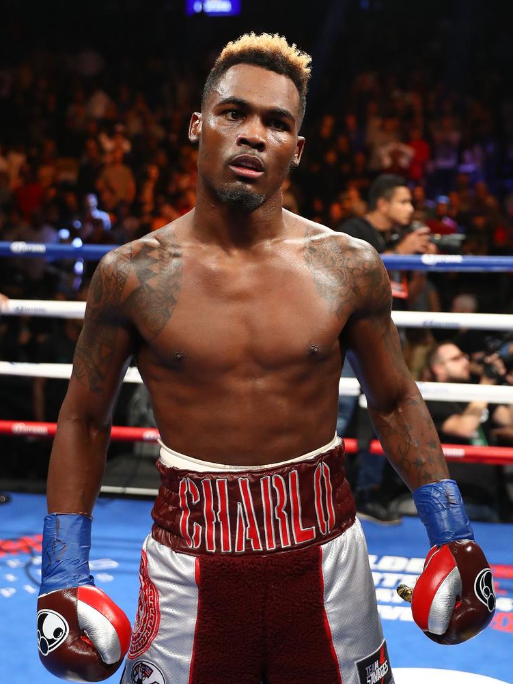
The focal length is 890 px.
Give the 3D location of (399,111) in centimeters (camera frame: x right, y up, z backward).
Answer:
(148, 240, -923)

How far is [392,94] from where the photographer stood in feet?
31.6

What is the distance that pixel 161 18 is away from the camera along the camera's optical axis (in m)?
12.5

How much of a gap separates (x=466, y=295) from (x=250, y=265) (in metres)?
3.46

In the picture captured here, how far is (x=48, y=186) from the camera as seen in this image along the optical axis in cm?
763

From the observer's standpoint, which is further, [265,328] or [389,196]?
[389,196]

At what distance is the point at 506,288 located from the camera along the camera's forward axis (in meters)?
5.65

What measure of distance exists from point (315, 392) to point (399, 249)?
2424 millimetres

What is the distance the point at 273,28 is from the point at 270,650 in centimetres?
1228

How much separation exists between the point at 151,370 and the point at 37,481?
264cm

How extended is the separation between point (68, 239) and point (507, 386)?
148 inches

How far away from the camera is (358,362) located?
1609 mm

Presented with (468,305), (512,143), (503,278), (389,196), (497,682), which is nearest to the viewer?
(497,682)

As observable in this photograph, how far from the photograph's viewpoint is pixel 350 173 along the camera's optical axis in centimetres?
819

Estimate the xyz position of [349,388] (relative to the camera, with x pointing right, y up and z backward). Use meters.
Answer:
(0.35, -0.18, -3.33)

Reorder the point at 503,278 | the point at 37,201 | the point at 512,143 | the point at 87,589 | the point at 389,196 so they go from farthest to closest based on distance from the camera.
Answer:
the point at 512,143 → the point at 37,201 → the point at 503,278 → the point at 389,196 → the point at 87,589

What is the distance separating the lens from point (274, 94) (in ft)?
4.96

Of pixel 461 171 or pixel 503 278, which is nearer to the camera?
pixel 503 278

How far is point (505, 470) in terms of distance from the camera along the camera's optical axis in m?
3.71

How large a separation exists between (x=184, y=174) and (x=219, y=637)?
6946mm

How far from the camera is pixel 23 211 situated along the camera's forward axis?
24.7 feet

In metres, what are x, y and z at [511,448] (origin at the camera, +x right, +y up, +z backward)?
(0.91, -0.38, -3.19)

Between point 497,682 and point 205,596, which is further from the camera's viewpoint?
point 497,682
